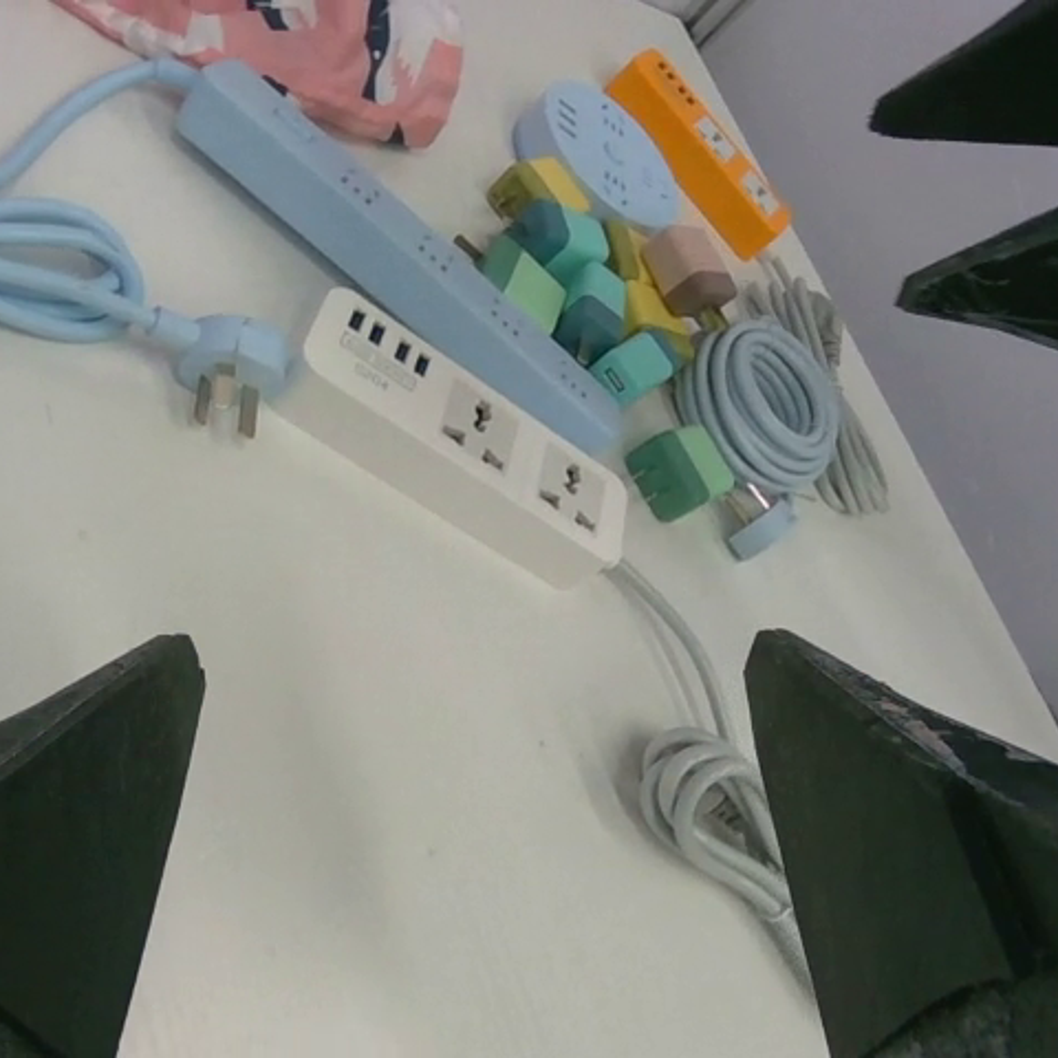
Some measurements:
<question>Were the wrist camera rolled upside down about its lens axis, would the green plug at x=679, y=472 show up to the left or right of the white socket strip?</question>
<answer>left</answer>
<question>Suppose a gust pushed the white socket strip leftward in the camera's view. Would that bring it nearer to the green plug side to side?</question>
<answer>no</answer>
